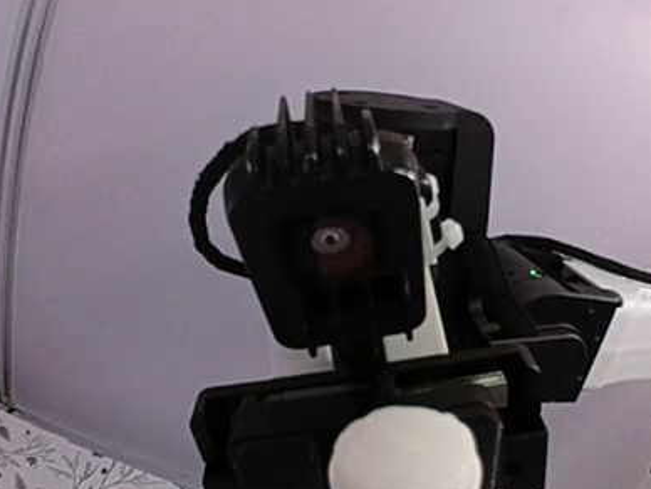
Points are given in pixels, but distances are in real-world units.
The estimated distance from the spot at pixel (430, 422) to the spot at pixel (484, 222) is 17.5 cm.
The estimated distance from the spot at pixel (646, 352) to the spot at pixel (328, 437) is 21.3 cm.
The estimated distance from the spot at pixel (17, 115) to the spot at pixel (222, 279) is 31.9 cm.
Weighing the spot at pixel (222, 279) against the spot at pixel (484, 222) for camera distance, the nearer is the spot at pixel (484, 222).
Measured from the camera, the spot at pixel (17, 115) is 60.6 cm away.
